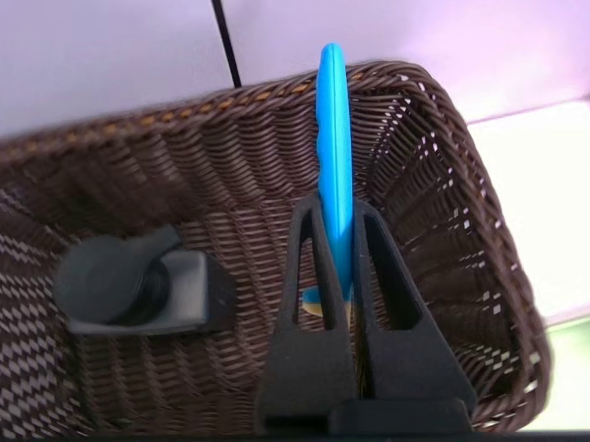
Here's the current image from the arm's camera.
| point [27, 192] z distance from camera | 230 millimeters |
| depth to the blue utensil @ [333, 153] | 115 millimeters |
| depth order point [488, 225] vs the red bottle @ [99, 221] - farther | not in the image |
